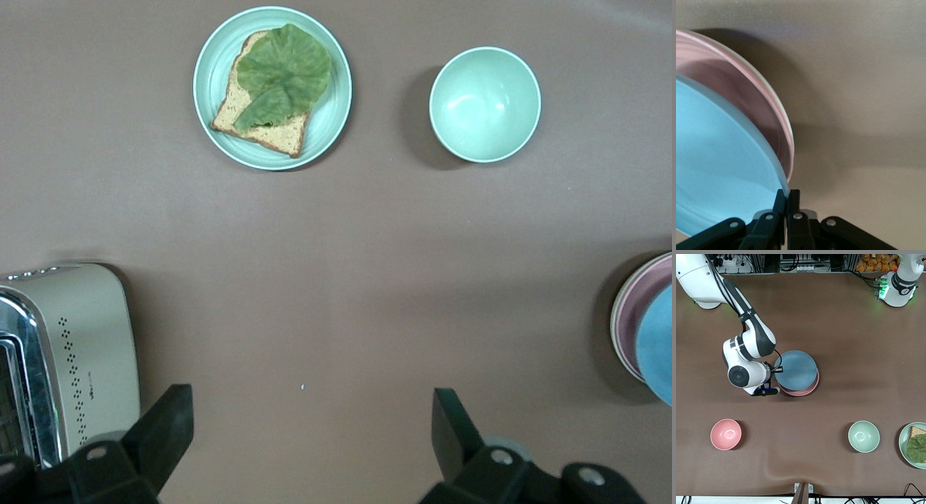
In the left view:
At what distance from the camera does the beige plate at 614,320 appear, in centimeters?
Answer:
Maybe 55.1cm.
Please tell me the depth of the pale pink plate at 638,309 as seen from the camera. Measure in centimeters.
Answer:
That's 54.6cm.
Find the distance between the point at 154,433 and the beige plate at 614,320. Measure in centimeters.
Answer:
It's about 61.1cm.
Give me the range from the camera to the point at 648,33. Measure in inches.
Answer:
The camera is 20.9in from the point at 648,33.
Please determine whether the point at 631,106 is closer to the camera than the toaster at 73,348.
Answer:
No
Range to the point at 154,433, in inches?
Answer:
That's 4.8in.
